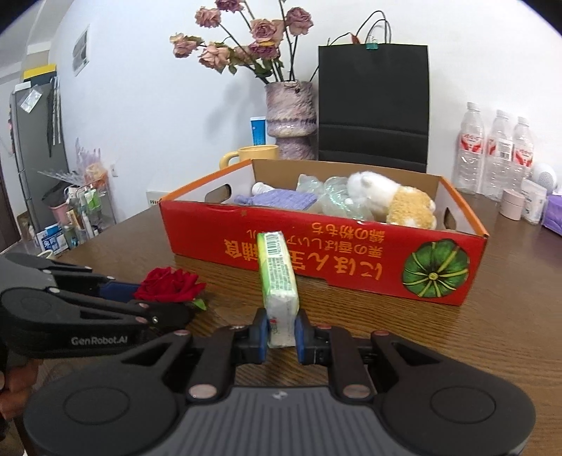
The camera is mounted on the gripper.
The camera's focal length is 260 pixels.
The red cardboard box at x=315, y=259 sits 22.9 centimeters from the camera.
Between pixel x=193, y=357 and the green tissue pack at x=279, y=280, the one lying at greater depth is the green tissue pack at x=279, y=280.
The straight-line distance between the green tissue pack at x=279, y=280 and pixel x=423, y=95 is 50.7 centimeters.
